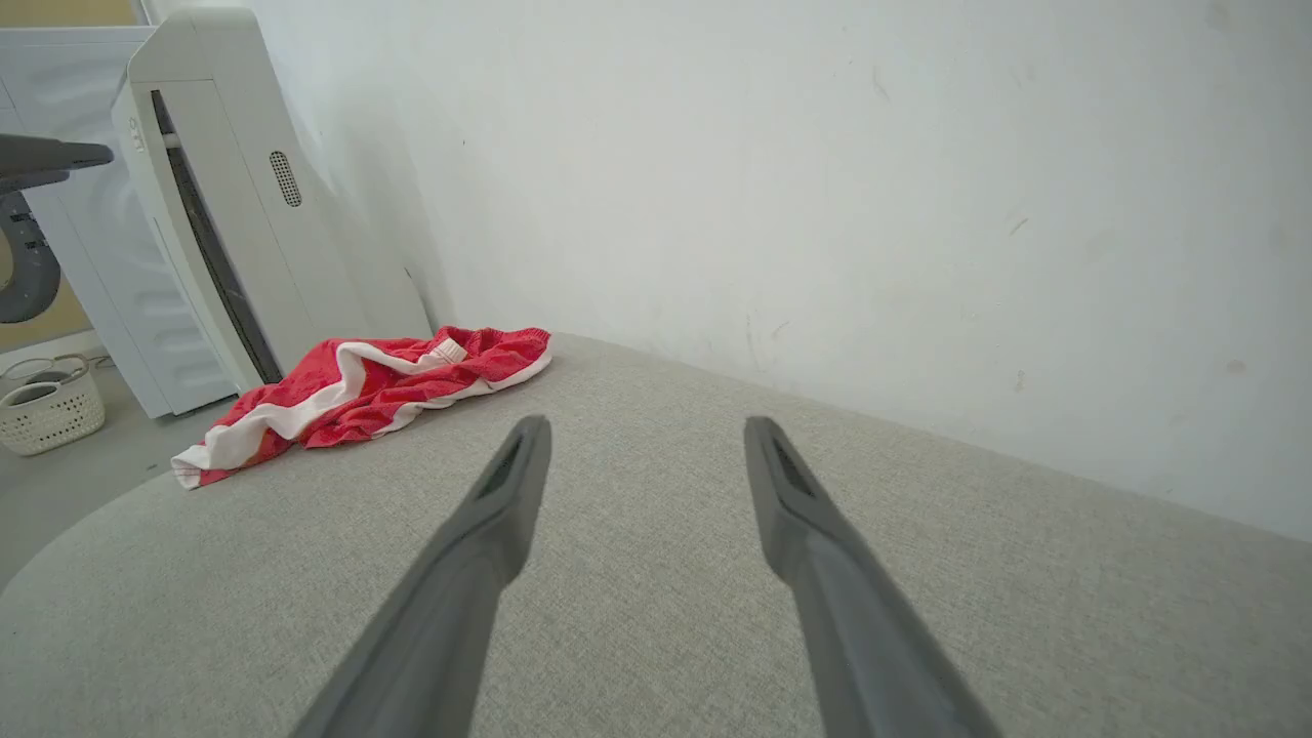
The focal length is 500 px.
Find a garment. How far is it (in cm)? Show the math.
Location: (391, 385)
Opposite edges: (344, 340), (372, 438)
Apparent size = √((372 - 344)² + (438 - 340)²) = 102 px
Physical size ≈ 8.2 cm
Depth = focal length × physical size / apparent size = 500 × 8.2 / 102 = 40.2 cm
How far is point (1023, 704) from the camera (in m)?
0.159
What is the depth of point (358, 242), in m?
0.936
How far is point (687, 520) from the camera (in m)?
0.255
